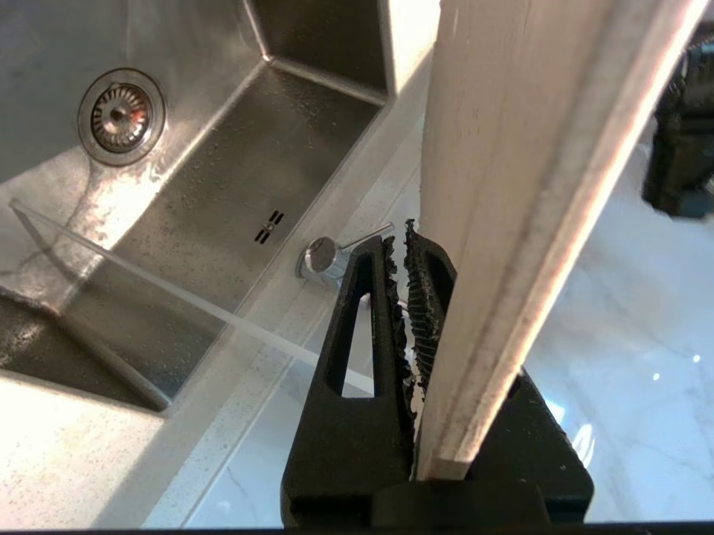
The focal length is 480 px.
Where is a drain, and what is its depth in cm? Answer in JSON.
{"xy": [122, 102], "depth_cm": 55.5}
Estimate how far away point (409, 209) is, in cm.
69.7
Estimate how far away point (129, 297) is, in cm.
59.6
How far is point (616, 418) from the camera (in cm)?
56.6
